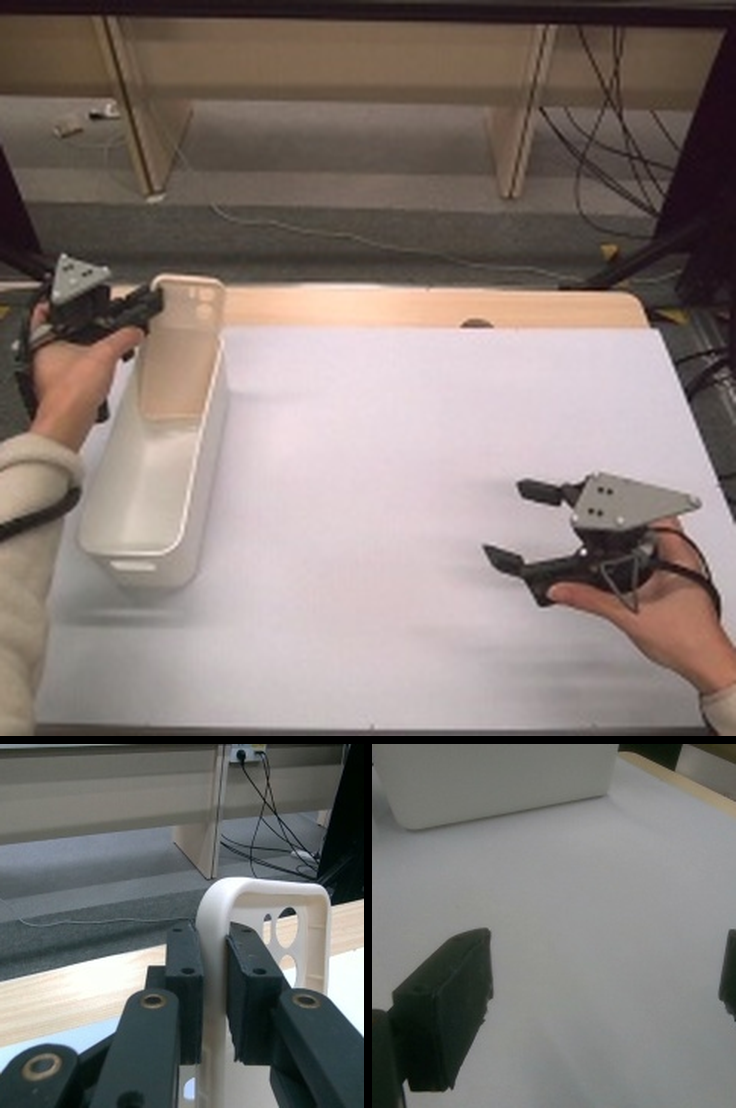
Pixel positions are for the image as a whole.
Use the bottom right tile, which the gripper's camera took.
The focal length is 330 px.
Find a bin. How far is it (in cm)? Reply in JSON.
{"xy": [491, 778], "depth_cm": 33.5}
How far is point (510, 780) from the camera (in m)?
0.347
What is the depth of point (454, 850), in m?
0.318
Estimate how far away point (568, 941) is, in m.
0.243
